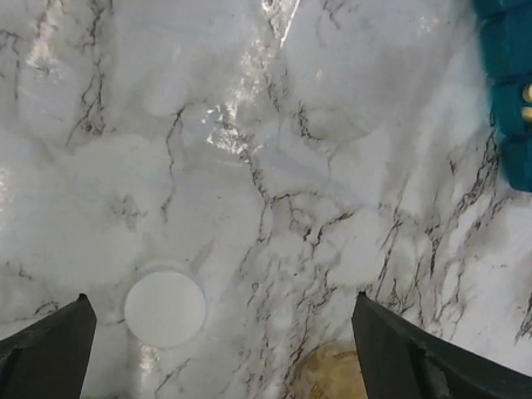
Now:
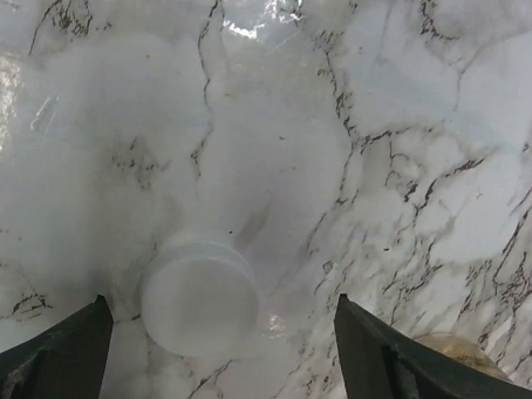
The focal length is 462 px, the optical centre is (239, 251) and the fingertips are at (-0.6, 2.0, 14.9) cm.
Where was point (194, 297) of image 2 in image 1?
[161, 301]
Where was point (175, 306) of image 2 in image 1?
[149, 311]
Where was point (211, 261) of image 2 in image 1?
[173, 275]
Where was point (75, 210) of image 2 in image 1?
[84, 242]
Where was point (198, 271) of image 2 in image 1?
[164, 282]
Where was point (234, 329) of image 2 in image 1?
[191, 331]
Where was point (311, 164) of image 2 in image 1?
[239, 214]
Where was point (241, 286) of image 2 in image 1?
[196, 298]
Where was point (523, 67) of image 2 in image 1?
[368, 156]
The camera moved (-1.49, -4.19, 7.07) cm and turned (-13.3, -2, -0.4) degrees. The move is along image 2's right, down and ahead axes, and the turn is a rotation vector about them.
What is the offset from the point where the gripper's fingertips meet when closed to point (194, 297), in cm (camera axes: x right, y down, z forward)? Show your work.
In image 1: (161, 301)
Lens distortion: small
Corrected for the turn = (161, 301) rotated by (13.3, 2, 0.4) degrees = (177, 193)
Shift in y = 193 - 297 = -104 px
Pixels from centre = 193 - 251 = -58 px
Depth = (focal length * move down - pixels from centre * move ahead) / shift = (462 * (-4.19) - (-58) * 7.07) / (-104) = (-1935.78 - (-410.06)) / (-104) = -1525.72 / (-104) = 14.7 cm
Right of the camera = (x - centre x) * depth / focal length = (194 - 239) * 14.7 / 462 = -1.4 cm
Down from the camera = (y - centre y) * depth / focal length = (297 - 251) * 14.7 / 462 = 1.5 cm
Offset = (right, down, depth) - fingertips = (-1.4, 1.5, 14.7) - (-0.6, 2.0, 14.9) = (-0.8, -0.5, -0.2) cm
Would closing now pinch that exact spot? yes
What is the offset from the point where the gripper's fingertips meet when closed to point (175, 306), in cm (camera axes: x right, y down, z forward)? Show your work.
In image 1: (149, 311)
Lens distortion: small
Corrected for the turn = (149, 311) rotated by (13.3, 2, 0.4) degrees = (166, 203)
Shift in y = 203 - 306 = -103 px
Pixels from centre = 203 - 251 = -48 px
Depth = (focal length * move down - pixels from centre * move ahead) / shift = (462 * (-4.19) - (-48) * 7.07) / (-103) = (-1935.78 - (-339.36)) / (-103) = -1596.42 / (-103) = 15.5 cm
Right of the camera = (x - centre x) * depth / focal length = (175 - 239) * 15.5 / 462 = -2.1 cm
Down from the camera = (y - centre y) * depth / focal length = (306 - 251) * 15.5 / 462 = 1.8 cm
Offset = (right, down, depth) - fingertips = (-2.1, 1.8, 15.5) - (-0.6, 2.0, 14.9) = (-1.5, -0.2, 0.6) cm
Would closing now pinch that exact spot? yes
